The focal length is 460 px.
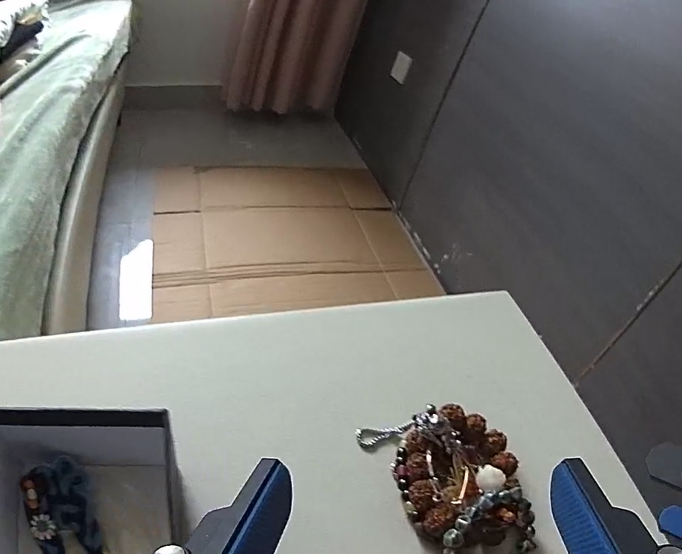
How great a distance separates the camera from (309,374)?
0.300 meters

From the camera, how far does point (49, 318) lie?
1.586 ft

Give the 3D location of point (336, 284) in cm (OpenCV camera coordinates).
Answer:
(-1.0, 1.6, 104.7)

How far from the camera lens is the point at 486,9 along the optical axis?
2.988 feet

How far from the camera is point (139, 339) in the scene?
11.41 inches

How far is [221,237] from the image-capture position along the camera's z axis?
108.5 centimetres

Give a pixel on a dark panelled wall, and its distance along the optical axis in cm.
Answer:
[674,89], 51.7 cm

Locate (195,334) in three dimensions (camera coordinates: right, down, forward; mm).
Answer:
(-102, 37, 305)

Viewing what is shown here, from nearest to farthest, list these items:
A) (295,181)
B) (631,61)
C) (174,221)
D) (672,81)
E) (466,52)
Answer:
(672,81) < (631,61) < (466,52) < (174,221) < (295,181)

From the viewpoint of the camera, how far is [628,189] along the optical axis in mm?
616

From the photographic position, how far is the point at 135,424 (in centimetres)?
19.5

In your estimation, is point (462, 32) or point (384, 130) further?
point (384, 130)

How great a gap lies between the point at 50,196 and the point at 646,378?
878mm

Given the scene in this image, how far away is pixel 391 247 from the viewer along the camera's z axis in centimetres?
119.5

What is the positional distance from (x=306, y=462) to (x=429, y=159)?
1.029 meters

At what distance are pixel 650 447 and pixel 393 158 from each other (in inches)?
41.16

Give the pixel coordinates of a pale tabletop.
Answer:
(282,364)

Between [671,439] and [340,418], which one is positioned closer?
[340,418]

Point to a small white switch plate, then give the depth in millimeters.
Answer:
(400, 67), 1280 millimeters

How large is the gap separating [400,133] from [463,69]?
0.321 meters
